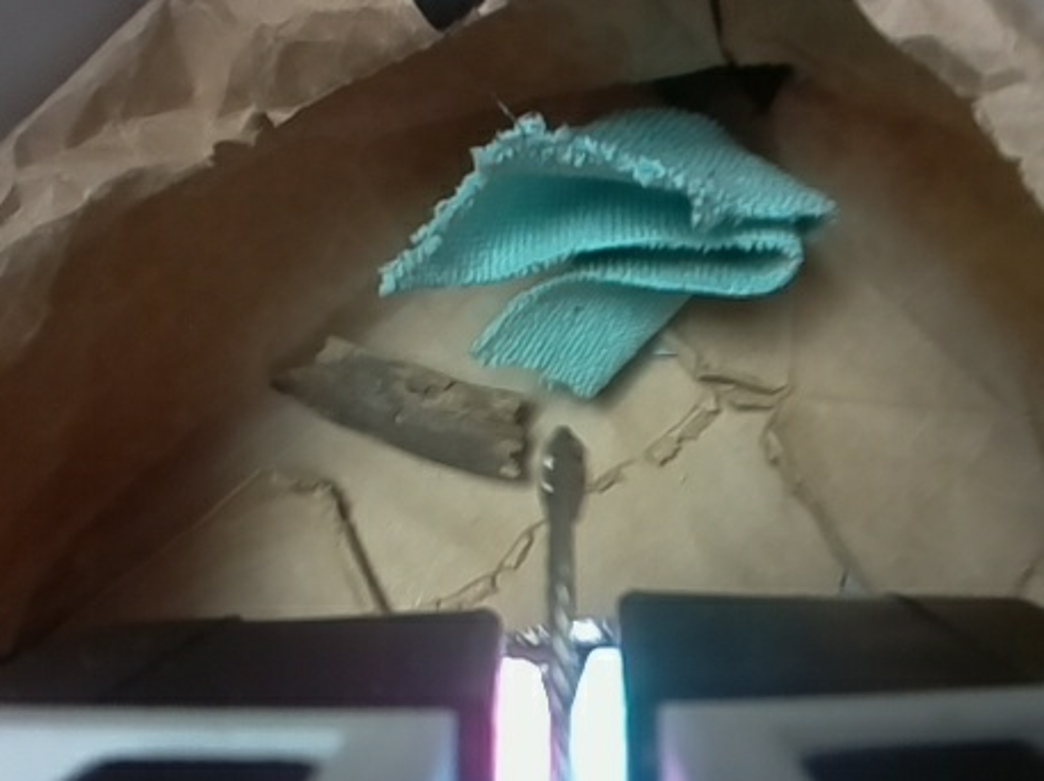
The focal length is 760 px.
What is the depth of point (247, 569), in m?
0.199
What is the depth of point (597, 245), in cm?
15.6
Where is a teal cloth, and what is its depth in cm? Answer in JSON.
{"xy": [647, 213], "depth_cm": 15.1}
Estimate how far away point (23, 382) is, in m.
0.148
